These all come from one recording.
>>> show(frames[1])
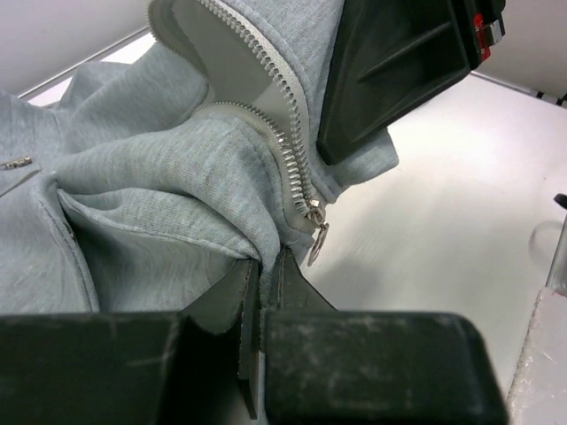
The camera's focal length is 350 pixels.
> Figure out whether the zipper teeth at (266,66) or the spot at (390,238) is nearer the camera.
Between the spot at (390,238) and the zipper teeth at (266,66), the one that comes first in depth is the zipper teeth at (266,66).
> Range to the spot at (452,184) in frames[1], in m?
By my estimate, the spot at (452,184) in frames[1] is 0.430 m from the camera.
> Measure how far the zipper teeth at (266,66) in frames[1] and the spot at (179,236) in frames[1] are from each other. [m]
In the real scene, the zipper teeth at (266,66) in frames[1] and the spot at (179,236) in frames[1] are separated by 0.071 m, point to point.
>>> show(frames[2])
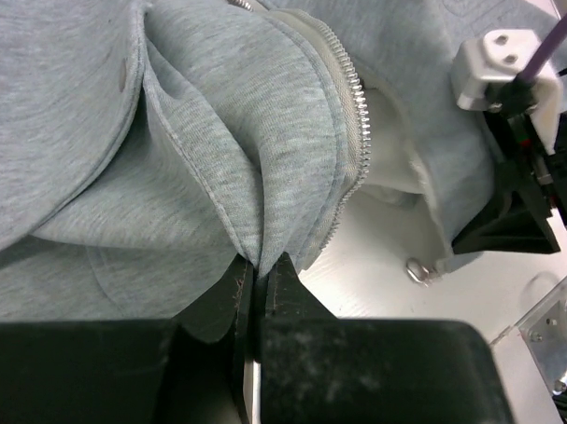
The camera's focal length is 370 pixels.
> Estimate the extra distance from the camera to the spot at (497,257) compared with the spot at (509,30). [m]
The distance from the camera to the spot at (497,257) exceeds that to the spot at (509,30) by 0.183 m.
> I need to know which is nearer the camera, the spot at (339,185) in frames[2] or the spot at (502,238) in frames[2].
Of the spot at (502,238) in frames[2] and the spot at (339,185) in frames[2], the one nearer the lens is the spot at (339,185) in frames[2].
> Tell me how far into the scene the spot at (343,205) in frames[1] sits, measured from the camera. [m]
The camera is separated from the spot at (343,205) in frames[1] by 0.411 m.
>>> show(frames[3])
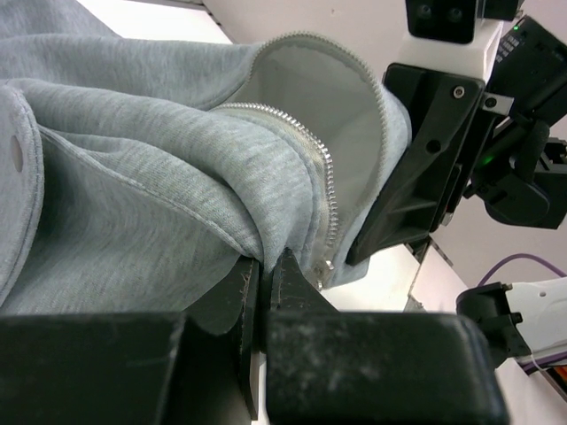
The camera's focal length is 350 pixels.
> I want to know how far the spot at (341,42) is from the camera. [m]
Along the camera's viewing axis, the spot at (341,42) is 0.675 m out.
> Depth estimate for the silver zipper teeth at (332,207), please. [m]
The silver zipper teeth at (332,207) has a depth from the camera of 0.155 m.
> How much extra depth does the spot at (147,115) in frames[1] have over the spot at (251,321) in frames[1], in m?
The difference in camera distance, the spot at (147,115) in frames[1] minus the spot at (251,321) in frames[1], is 0.266 m.
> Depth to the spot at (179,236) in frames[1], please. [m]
The distance between the lens and the spot at (179,236) in frames[1] is 0.128 m.
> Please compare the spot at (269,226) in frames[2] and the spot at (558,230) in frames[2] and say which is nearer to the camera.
Looking at the spot at (269,226) in frames[2] and the spot at (558,230) in frames[2], what sits nearer the lens is the spot at (269,226) in frames[2].
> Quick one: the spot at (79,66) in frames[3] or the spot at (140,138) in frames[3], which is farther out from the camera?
Of the pair the spot at (140,138) in frames[3] and the spot at (79,66) in frames[3], the one farther out is the spot at (79,66) in frames[3].
